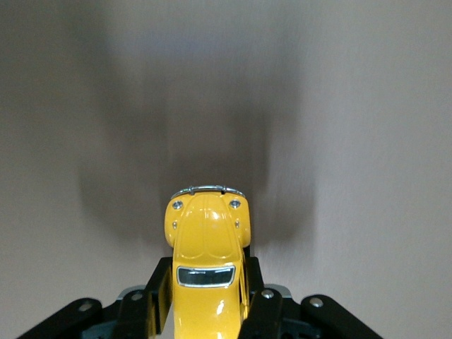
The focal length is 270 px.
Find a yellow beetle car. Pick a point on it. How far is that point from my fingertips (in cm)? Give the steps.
Where the fingertips would meet: at (209, 270), depth ≈ 16.4 cm
Yellow beetle car: at (207, 227), depth ≈ 13.3 cm
Forward = object depth − fingertip depth = 13.3 − 16.4 = -3.1 cm
Right of the fingertips ≈ 0.1 cm
Down from the fingertips ≈ -3.2 cm
Total distance = √(forward² + right² + down²) = √((-3.1)² + 0.1² + (-3.2)²) = 4.5 cm
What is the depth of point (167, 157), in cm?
16.0
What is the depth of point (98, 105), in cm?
15.7
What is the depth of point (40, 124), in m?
0.159
